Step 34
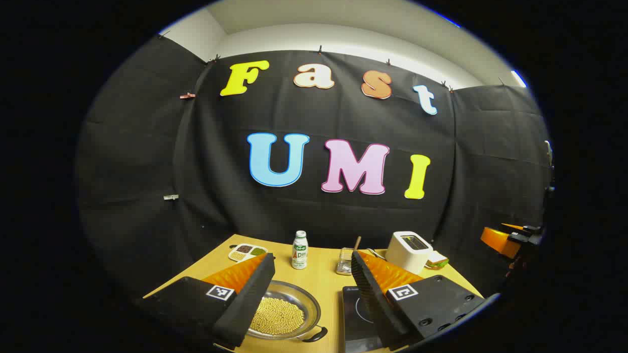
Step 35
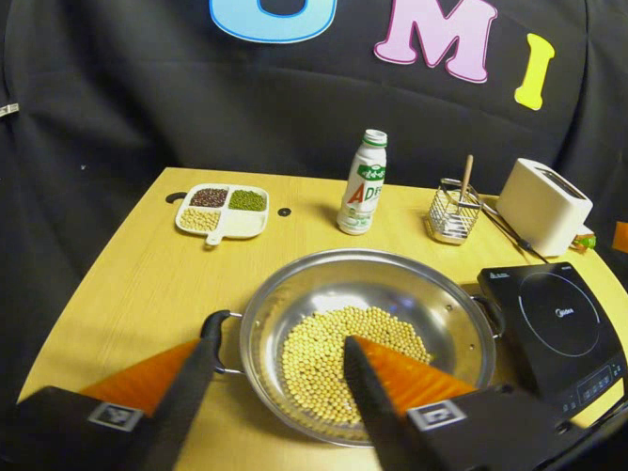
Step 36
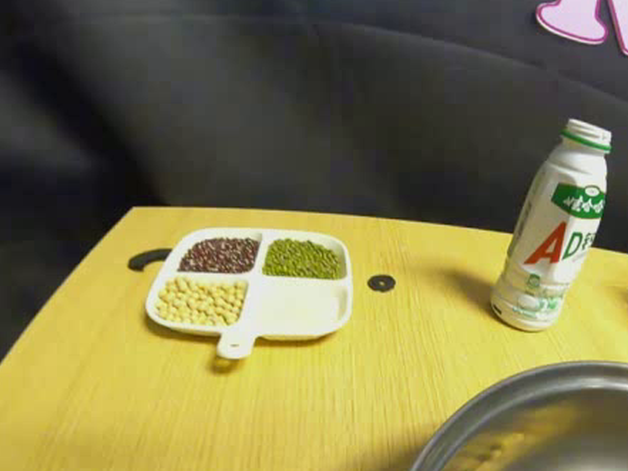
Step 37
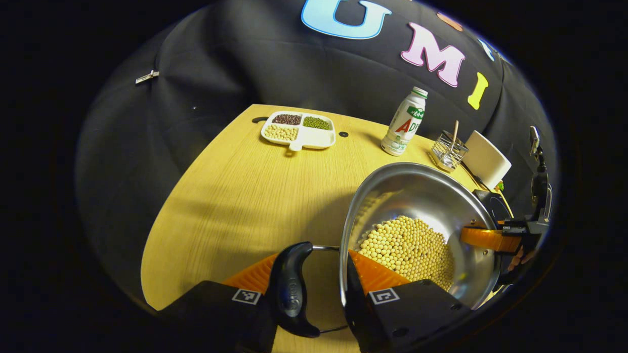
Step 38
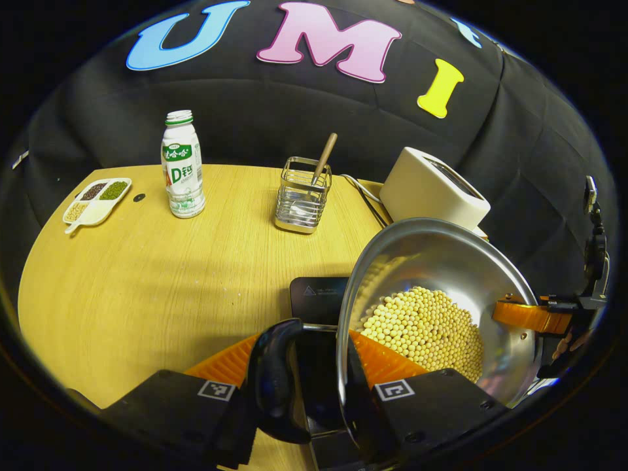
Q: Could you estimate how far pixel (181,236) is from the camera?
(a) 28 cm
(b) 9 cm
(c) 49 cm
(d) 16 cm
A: a
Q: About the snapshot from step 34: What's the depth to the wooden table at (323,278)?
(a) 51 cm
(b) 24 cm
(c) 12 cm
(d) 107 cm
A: a
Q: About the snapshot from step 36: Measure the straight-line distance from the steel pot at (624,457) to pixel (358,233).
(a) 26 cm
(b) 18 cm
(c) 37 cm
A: c
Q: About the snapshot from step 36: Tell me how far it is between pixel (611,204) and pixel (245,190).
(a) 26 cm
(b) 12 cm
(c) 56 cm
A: c
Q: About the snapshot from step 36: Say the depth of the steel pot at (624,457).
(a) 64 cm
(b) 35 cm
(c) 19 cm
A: c
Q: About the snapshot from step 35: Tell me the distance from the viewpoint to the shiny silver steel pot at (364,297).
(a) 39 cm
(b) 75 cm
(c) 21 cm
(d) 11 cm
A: a
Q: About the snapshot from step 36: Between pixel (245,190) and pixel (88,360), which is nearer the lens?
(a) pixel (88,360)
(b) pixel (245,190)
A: a
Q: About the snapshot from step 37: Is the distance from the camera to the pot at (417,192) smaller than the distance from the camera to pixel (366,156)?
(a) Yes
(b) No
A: a
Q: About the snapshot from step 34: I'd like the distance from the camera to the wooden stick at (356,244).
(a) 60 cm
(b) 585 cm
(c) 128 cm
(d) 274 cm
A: a
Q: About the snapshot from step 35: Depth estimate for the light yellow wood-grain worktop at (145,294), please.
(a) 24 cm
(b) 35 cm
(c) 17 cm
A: b
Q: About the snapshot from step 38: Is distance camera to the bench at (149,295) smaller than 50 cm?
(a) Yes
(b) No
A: a
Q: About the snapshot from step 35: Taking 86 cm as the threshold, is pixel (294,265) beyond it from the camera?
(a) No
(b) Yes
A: a
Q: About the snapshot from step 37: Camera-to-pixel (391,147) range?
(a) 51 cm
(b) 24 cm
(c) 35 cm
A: c
